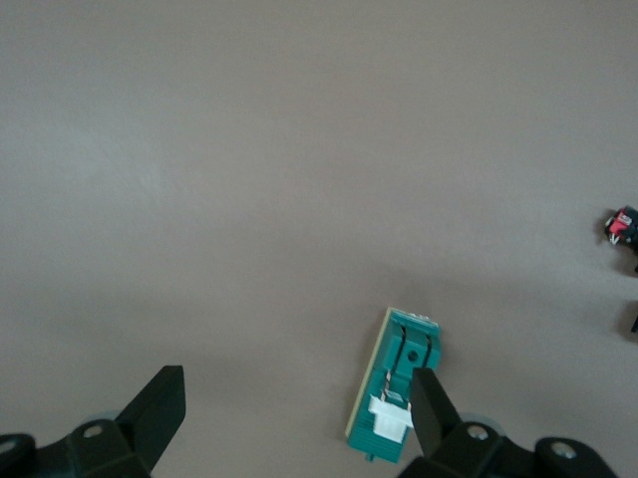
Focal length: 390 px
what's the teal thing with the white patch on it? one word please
switch
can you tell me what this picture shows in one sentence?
a plain grey surface with a teal electrical switch near two black gripper fingers, plus a small red and black item partly cut off at the right edge.
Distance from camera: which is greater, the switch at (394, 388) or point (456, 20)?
point (456, 20)
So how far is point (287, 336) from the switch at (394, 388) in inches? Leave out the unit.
4.1
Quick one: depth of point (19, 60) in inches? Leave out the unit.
14.6
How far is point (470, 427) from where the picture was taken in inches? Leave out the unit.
4.2
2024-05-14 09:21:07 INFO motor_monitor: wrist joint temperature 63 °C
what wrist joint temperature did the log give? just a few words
63 °c
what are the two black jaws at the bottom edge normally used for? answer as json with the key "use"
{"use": "gripping and picking up objects"}
